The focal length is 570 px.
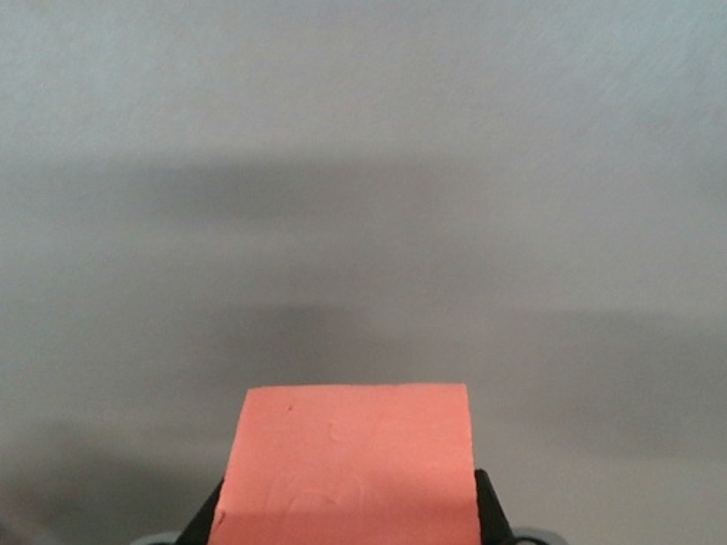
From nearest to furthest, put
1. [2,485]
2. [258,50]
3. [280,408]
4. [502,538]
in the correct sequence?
[502,538]
[280,408]
[258,50]
[2,485]

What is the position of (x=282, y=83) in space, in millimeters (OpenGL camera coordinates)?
(-38, 89, -271)

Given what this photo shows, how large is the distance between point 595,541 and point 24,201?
0.365 metres

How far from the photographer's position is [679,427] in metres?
0.287

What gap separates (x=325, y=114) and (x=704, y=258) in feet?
0.631

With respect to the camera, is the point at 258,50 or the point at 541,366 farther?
the point at 541,366

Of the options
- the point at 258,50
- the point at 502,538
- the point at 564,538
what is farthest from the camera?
the point at 564,538

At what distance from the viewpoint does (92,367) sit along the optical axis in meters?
0.333

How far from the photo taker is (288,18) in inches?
10.33

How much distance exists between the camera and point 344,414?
0.157m

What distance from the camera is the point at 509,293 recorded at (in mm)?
281

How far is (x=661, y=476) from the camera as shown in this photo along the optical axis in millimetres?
296

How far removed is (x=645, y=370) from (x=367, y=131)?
0.183 metres

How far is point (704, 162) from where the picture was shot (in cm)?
25.0

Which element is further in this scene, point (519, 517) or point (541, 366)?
point (519, 517)

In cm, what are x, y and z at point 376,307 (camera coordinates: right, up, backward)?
(0.7, -1.8, -29.4)

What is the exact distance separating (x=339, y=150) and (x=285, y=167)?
2.8 cm

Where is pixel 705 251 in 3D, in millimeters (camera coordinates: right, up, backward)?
(162, 10, -260)

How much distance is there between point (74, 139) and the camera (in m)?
0.295

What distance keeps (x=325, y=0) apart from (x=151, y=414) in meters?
0.244

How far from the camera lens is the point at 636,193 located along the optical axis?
0.848 feet

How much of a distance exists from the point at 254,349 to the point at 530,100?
0.620ft
